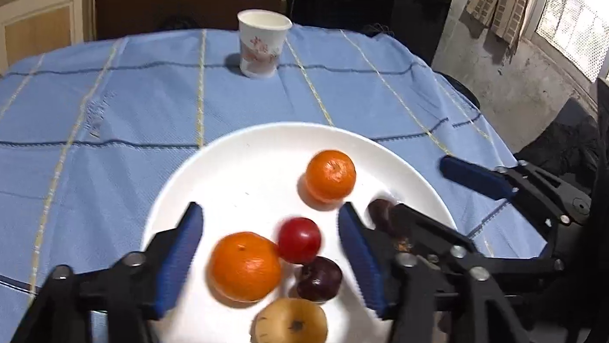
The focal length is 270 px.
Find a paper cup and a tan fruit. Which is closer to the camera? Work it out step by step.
Paper cup: pixel (263, 43), depth ≈ 33.3 cm
Tan fruit: pixel (289, 328), depth ≈ 12.2 cm
Depths: 12.2 < 33.3
Answer: tan fruit
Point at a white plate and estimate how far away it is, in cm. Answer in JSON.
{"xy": [247, 163], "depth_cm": 23.5}
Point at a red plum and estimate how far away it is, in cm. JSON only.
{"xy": [299, 241], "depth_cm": 14.8}
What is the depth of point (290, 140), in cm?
25.3
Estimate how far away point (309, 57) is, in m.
0.44
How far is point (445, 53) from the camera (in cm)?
137.7
